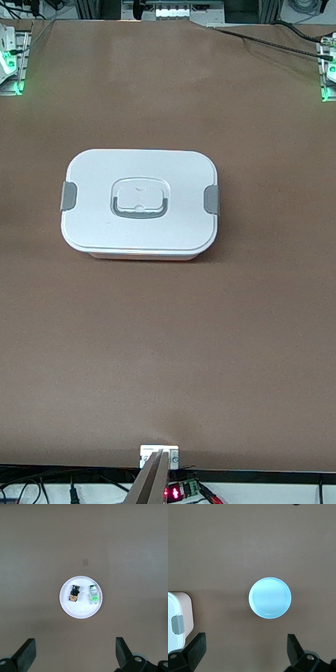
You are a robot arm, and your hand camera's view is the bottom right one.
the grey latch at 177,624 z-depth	47.3 cm
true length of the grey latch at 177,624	6.7 cm
